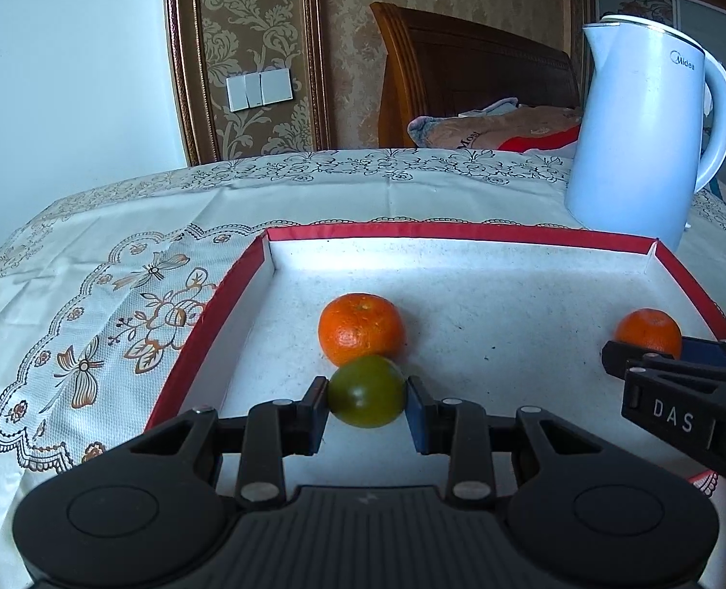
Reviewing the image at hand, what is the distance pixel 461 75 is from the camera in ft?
3.662

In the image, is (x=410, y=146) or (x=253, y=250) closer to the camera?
(x=253, y=250)

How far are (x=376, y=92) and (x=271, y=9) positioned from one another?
47.6cm

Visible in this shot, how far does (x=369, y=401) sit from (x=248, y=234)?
0.772 ft

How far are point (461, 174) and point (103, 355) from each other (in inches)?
16.40

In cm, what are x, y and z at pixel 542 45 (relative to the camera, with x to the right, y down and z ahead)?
(101.7, -143.0, 150.7)

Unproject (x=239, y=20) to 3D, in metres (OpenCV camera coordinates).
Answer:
(-0.296, -0.656, 0.641)

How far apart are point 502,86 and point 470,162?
1.175 m

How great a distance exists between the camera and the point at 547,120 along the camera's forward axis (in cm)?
118.1

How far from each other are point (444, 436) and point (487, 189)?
0.343 m

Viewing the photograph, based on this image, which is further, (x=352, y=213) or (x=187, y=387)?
(x=352, y=213)

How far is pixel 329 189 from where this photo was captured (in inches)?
15.40

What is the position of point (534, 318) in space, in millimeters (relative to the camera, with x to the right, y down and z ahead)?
(107, 15, 207)

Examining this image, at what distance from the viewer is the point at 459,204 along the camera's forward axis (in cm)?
34.9

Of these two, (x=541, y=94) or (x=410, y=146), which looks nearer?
(x=410, y=146)

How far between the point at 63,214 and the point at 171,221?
1.015ft

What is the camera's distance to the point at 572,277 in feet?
0.776

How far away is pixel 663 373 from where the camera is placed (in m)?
0.093

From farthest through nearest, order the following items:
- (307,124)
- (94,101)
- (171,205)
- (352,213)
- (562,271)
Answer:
(307,124)
(94,101)
(171,205)
(352,213)
(562,271)

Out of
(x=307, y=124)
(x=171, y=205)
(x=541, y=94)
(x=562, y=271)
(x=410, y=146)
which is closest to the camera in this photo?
(x=562, y=271)

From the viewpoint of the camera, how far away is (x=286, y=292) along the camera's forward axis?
0.240 metres

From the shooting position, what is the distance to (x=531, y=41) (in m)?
1.419

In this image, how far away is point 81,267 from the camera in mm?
299
